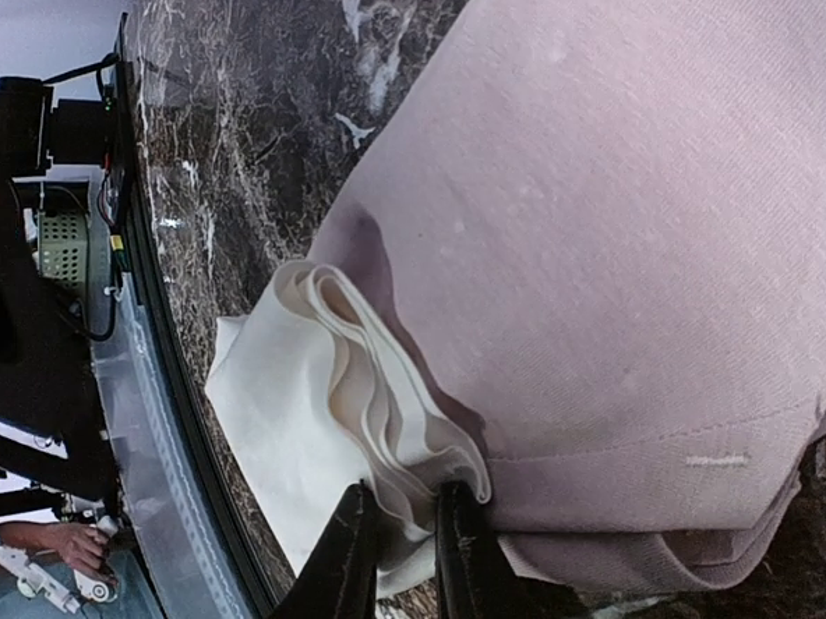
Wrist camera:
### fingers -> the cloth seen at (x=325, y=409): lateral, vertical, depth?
Left 1.6 cm, then up 2.4 cm, then forward 1.1 cm

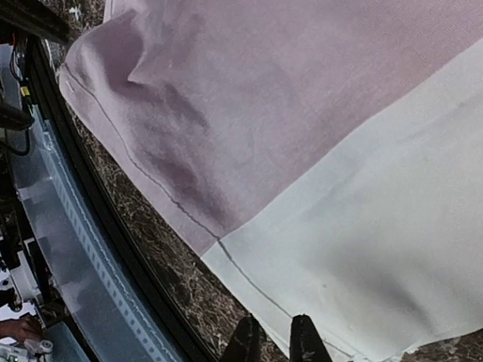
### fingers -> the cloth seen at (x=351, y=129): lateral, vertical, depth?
Right 2.3 cm, then up 6.1 cm, then forward 3.0 cm

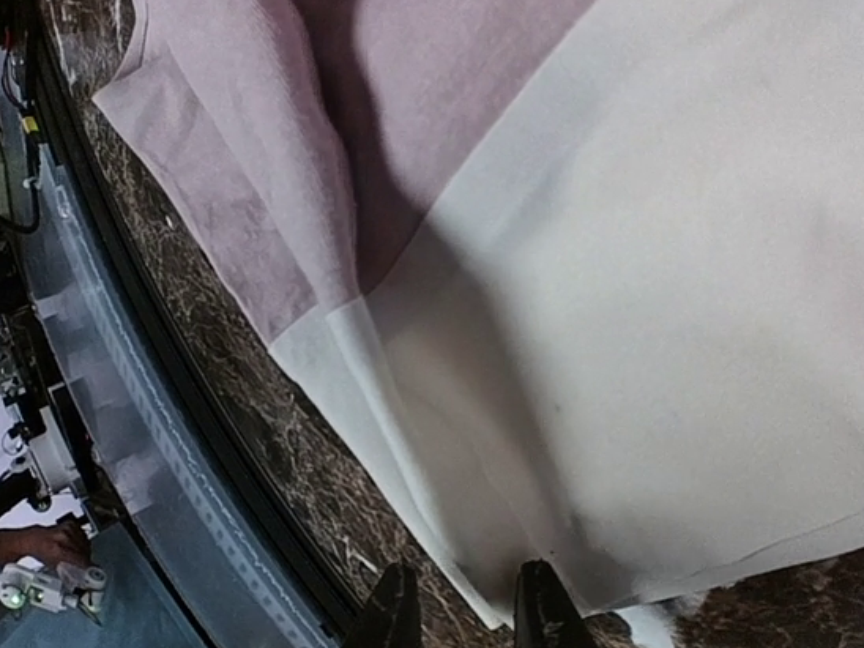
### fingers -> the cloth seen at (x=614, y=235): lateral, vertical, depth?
Right 2.0 cm, then up 6.9 cm, then forward 0.7 cm

